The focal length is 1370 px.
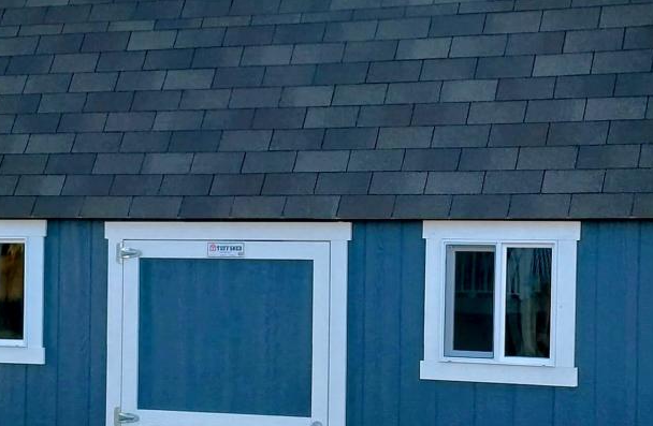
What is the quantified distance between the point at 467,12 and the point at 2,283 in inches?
116

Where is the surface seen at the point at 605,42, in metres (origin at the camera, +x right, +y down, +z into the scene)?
(1.36, -0.83, 6.64)

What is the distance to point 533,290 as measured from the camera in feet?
21.1

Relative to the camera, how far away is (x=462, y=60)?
273 inches

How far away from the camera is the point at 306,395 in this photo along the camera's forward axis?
6.89 m

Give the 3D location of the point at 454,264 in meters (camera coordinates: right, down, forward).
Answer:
(0.62, 0.25, 6.59)

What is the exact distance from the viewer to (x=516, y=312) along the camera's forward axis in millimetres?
6441

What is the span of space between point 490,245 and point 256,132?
4.75 ft

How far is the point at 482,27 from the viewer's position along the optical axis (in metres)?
7.01

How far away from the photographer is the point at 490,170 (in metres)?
6.53

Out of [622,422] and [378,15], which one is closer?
[622,422]

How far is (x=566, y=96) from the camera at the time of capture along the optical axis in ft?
21.5

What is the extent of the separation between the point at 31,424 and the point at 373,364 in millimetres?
2015

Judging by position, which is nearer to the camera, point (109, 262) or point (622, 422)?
point (622, 422)

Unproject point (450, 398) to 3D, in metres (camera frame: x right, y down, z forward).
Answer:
(0.60, 0.90, 6.54)

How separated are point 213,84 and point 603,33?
6.93 feet

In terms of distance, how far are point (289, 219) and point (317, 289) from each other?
1.24 ft

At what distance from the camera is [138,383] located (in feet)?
23.8

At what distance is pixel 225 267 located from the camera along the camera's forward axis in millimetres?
7134

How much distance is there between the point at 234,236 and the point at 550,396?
1852mm
